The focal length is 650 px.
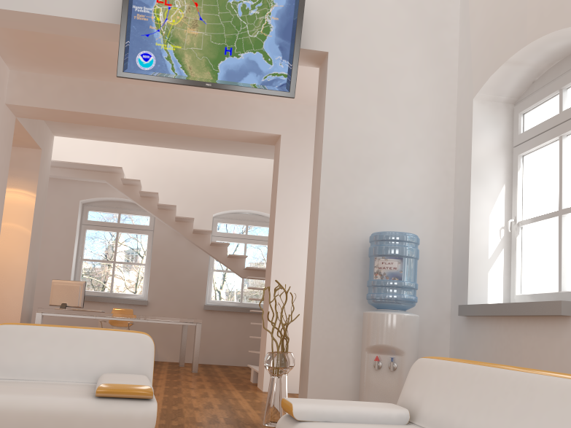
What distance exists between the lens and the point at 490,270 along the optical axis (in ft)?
16.2

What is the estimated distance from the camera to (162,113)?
7526 mm

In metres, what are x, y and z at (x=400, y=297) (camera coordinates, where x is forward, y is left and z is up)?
(4.65, -0.83, -0.60)

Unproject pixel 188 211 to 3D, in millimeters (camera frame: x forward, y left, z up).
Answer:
(11356, 1707, 50)

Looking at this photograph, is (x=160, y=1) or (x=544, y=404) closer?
(x=544, y=404)

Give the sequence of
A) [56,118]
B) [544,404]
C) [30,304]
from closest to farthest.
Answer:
[544,404]
[56,118]
[30,304]

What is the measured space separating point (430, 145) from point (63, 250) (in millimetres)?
7531

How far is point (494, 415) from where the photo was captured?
2.28 m

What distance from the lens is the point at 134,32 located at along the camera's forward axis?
494 cm

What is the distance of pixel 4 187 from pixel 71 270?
3629 mm

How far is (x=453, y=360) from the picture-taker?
9.23ft

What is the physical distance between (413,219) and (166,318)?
16.0 feet

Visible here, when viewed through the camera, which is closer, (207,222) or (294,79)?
(294,79)

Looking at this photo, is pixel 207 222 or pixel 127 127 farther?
pixel 207 222

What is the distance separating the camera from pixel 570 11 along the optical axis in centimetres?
391

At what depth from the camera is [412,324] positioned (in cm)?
465

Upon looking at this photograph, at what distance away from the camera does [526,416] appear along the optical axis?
211 cm

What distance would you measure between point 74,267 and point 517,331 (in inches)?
340

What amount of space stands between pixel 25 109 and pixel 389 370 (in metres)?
5.22

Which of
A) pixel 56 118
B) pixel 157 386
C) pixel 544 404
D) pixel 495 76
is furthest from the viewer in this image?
pixel 56 118

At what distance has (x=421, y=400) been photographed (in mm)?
2889

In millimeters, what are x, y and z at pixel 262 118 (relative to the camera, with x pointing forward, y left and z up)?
(7717, 278, 1135)

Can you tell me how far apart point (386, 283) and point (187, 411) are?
1982 mm
